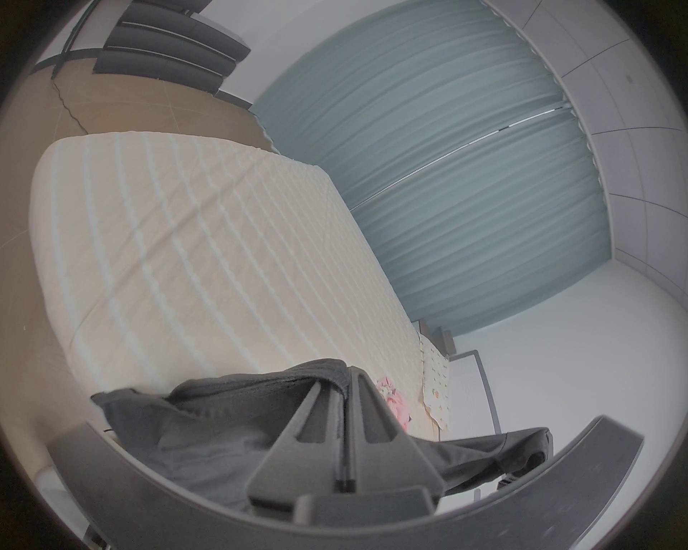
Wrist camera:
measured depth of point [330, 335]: 57 centimeters
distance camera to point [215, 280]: 33 centimeters
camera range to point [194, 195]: 34 centimeters
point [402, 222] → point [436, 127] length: 86 centimeters
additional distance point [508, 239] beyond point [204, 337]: 102 centimeters
